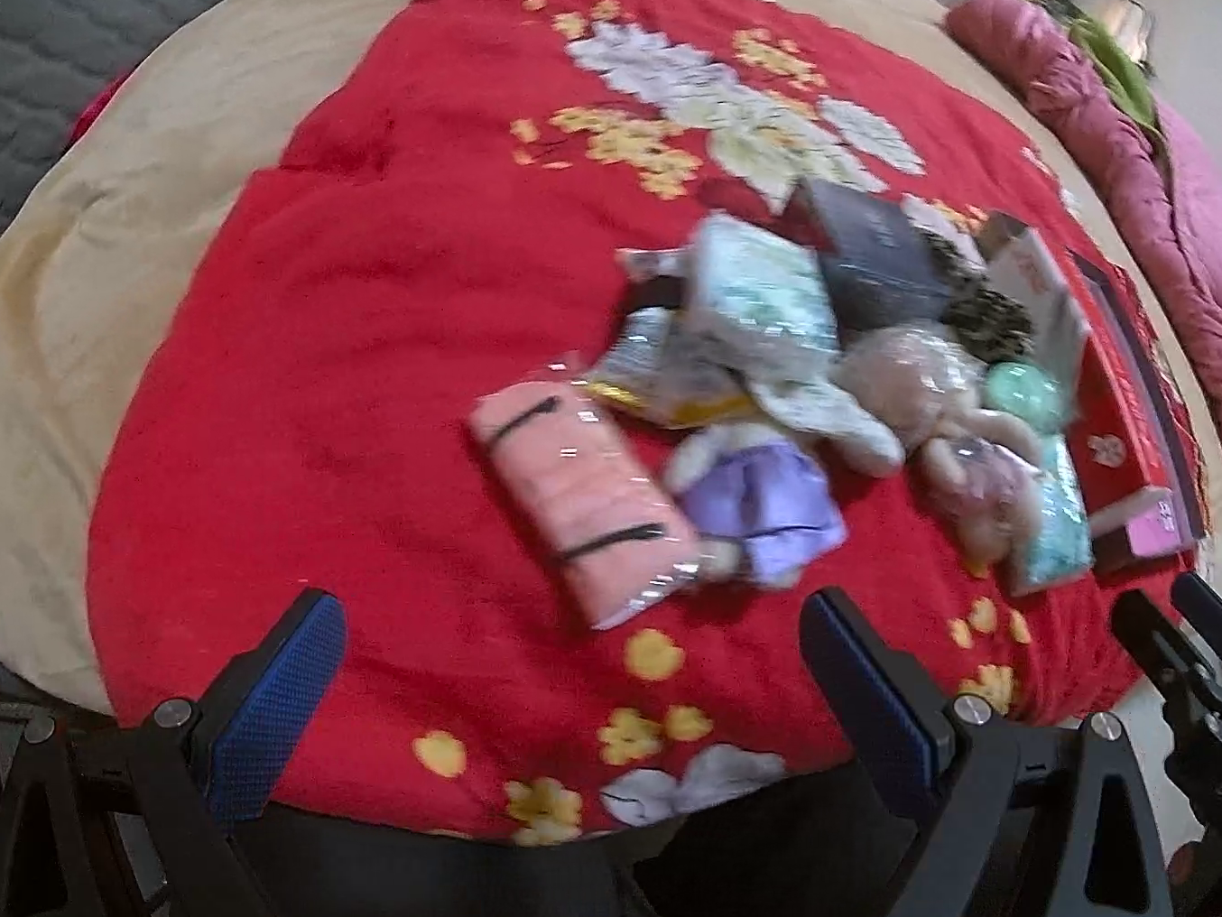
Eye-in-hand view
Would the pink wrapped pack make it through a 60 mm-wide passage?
yes
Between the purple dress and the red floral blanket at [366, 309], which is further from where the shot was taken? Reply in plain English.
I'd go with the red floral blanket.
